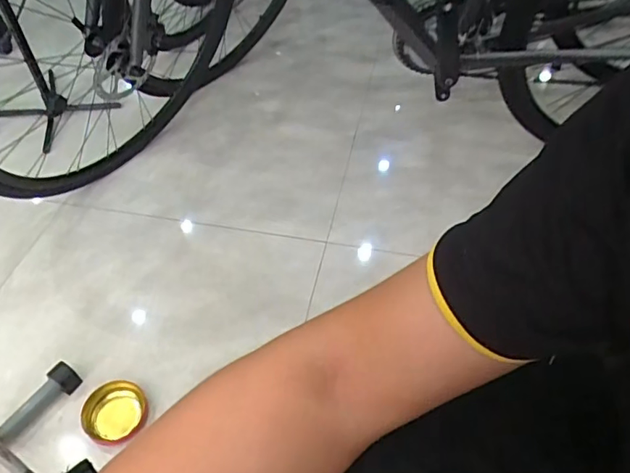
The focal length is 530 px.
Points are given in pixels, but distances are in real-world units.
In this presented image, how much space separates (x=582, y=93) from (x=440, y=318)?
1.113 m

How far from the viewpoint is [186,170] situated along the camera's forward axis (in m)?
1.270

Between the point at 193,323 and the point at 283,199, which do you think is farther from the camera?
the point at 283,199

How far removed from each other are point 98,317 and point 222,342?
0.244 m

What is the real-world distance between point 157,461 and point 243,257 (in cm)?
77.3

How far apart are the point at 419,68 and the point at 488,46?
0.621 feet

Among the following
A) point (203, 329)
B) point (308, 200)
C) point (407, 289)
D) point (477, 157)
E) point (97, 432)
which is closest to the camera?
point (407, 289)

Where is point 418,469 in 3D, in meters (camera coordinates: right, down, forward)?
(0.067, 0.152, 0.352)

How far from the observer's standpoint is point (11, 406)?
0.816m

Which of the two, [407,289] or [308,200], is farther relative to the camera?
[308,200]

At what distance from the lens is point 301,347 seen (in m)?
0.317

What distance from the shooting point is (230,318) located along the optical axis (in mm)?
959

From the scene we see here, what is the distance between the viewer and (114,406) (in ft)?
2.678

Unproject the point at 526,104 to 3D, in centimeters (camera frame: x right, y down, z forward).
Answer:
(44.2, -27.6, 114.7)

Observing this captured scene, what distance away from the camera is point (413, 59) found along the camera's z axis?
1.190 metres

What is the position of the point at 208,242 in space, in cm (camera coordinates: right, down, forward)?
(-22.4, 1.3, 109.8)

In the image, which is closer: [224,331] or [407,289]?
[407,289]

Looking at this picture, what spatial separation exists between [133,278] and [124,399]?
0.921ft

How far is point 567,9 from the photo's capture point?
1.185 m

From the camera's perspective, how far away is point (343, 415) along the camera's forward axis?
12.32 inches

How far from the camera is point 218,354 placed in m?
0.910

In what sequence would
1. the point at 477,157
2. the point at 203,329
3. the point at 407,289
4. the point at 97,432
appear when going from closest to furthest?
the point at 407,289, the point at 97,432, the point at 203,329, the point at 477,157

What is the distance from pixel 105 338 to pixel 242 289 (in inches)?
10.30
